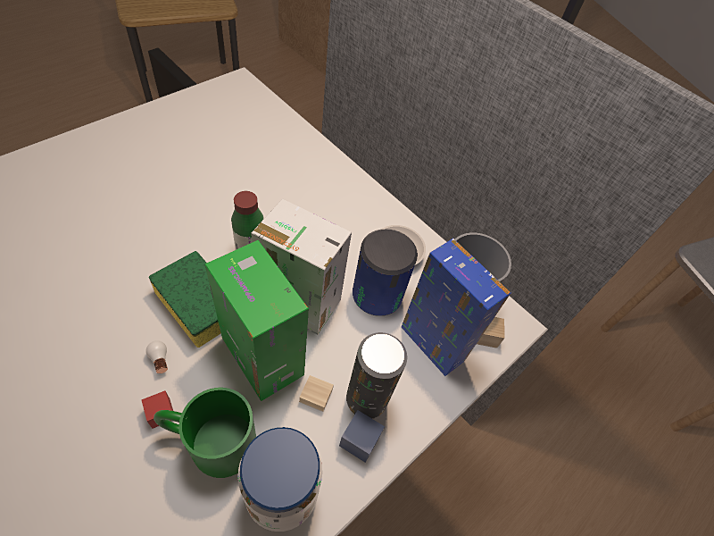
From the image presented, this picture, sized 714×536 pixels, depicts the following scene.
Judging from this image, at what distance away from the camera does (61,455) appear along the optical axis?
21.50 inches

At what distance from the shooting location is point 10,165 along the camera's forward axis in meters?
0.779

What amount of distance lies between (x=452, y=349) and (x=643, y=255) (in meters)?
1.805

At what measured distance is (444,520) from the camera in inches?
54.03

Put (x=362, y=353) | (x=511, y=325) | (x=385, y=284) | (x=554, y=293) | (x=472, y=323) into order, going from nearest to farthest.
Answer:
(x=362, y=353) < (x=472, y=323) < (x=385, y=284) < (x=511, y=325) < (x=554, y=293)

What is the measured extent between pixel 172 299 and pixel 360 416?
280 mm

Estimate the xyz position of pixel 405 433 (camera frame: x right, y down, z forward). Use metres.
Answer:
(0.060, 0.203, 0.603)

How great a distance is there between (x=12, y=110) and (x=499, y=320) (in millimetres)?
2339

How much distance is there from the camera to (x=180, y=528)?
51.8 centimetres

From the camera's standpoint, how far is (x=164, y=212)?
76.0cm

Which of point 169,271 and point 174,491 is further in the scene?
point 169,271

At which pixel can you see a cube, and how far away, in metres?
[361,436], 0.559 metres

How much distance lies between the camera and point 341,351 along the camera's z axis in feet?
2.157

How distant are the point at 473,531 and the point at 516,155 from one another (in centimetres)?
104.7

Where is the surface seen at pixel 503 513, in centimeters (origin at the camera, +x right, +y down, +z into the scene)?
(41.9, 69.8, 140.1)

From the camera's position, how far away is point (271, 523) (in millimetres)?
477

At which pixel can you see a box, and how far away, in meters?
(452, 305), 0.561 meters

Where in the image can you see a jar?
[280, 478]

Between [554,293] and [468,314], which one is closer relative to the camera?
[468,314]

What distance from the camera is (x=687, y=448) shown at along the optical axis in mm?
1577
